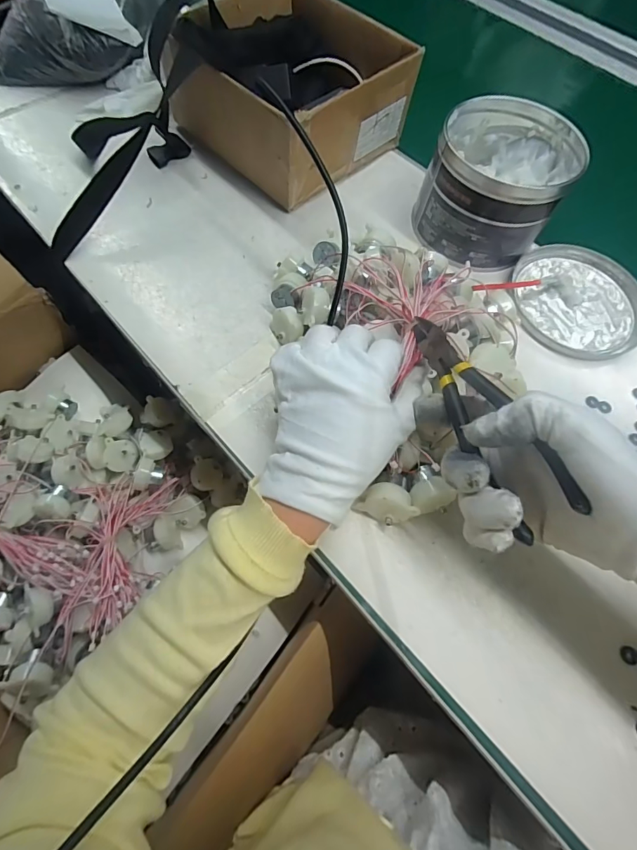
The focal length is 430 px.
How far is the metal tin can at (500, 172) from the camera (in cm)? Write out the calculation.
Edges: (538, 102), (453, 262)
True span ≈ 18.1 cm
Apparent span = sqrt((538 - 453)^2 + (262 - 102)^2) = 181 px
Distance = focal length * true span / apparent span = 430 * 18.1 / 181 = 43.0 cm
